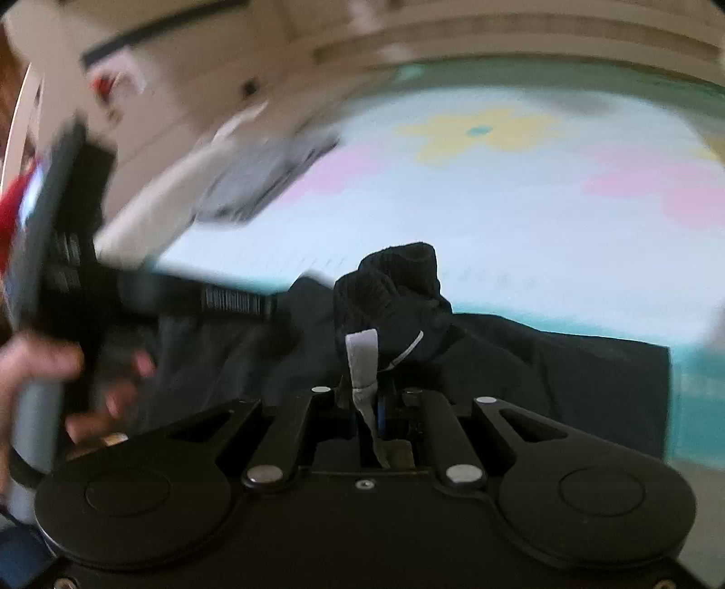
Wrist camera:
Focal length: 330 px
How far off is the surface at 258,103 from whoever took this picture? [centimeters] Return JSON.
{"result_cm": 103.4}
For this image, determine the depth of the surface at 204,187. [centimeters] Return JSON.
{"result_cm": 70.8}
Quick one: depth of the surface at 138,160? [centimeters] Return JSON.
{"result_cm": 78.7}
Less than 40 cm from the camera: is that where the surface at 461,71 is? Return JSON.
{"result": false}
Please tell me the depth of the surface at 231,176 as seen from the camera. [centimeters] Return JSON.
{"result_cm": 69.8}
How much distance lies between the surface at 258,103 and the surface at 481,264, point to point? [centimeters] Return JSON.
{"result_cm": 110.5}
